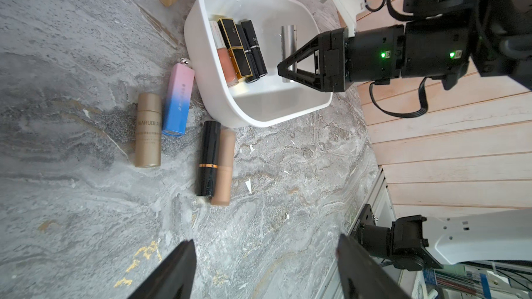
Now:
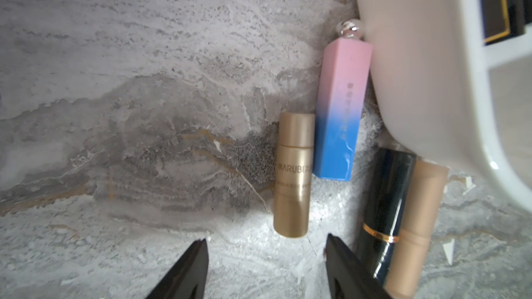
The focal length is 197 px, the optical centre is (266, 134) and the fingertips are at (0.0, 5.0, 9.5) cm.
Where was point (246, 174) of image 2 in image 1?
[111, 134]
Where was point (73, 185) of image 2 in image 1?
out of view
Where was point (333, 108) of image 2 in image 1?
[174, 95]
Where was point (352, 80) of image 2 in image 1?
[184, 83]
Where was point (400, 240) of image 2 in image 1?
[218, 170]
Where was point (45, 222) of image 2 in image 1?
out of view
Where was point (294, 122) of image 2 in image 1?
[148, 97]
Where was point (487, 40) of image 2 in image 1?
[244, 77]
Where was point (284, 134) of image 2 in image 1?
[142, 104]
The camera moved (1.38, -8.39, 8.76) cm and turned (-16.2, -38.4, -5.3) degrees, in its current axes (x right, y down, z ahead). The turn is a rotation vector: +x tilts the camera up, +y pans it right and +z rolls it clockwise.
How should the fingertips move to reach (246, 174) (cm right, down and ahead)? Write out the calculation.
Match in image 1: (111, 134)
Lens distortion: small
With the camera's turn undone = (111, 134) rotated by (16.2, 38.4, 5.3) degrees = (268, 75)
Parallax in y = 75 - 174 = -99 px
Pixels from centre = 75 - 134 = -59 px
Depth = (focal length * move down - pixels from centre * move ahead) / parallax = (197 * (-8.39) - (-59) * 8.76) / (-99) = (-1652.83 - (-516.84)) / (-99) = -1135.99 / (-99) = 11.5 cm
Right of the camera: about -1.2 cm
Down from the camera: about 2.1 cm
Offset = (right, down, depth) - fingertips = (-1.2, 2.1, 11.5) - (0.0, 5.0, 9.5) = (-1.2, -2.9, 2.0) cm
Would the fingertips close on that exact spot? no
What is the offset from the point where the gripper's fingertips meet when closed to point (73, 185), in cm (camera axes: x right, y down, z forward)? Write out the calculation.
Match in image 1: out of view, so can't triangulate
Estimated depth: about 10.6 cm
Right of the camera = (x - centre x) * depth / focal length = (73 - 266) * 10.6 / 197 = -10.4 cm
Down from the camera = (y - centre y) * depth / focal length = (185 - 134) * 10.6 / 197 = 2.7 cm
Offset = (right, down, depth) - fingertips = (-10.4, 2.7, 10.6) - (0.0, 5.0, 9.5) = (-10.4, -2.3, 1.1) cm
Would the fingertips close on that exact spot? no
